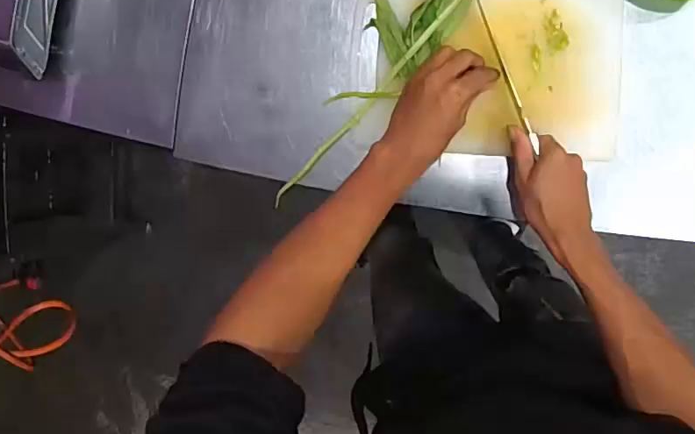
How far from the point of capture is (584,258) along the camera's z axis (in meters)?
0.452

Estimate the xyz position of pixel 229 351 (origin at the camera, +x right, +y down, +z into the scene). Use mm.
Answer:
(-88, 98, 374)

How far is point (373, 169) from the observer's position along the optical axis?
48.6cm

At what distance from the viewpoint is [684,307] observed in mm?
1394

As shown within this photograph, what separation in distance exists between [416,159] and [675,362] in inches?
11.82

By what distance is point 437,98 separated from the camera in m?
0.490

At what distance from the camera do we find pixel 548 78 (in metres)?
0.542

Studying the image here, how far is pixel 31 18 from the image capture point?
0.601 meters

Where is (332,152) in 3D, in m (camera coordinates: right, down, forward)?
(-0.017, -0.072, 0.606)

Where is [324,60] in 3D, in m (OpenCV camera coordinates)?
(-0.029, -0.175, 0.597)

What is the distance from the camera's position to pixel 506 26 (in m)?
0.542

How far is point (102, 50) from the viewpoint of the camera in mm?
676

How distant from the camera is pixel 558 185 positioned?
484mm
